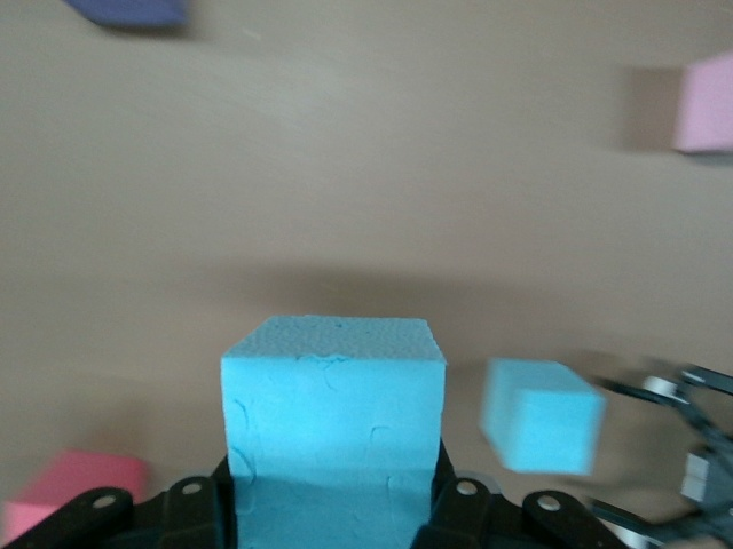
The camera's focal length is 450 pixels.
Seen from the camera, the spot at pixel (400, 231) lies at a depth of 0.33 metres.
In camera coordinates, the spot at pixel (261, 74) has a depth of 0.30 metres.
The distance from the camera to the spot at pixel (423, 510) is 0.12 metres.
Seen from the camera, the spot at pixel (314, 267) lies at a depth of 0.33 metres.
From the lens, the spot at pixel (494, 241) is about 0.34 metres away.
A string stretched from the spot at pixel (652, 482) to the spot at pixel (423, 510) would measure 0.39 metres.
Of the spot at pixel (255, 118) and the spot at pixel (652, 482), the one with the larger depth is the spot at pixel (652, 482).
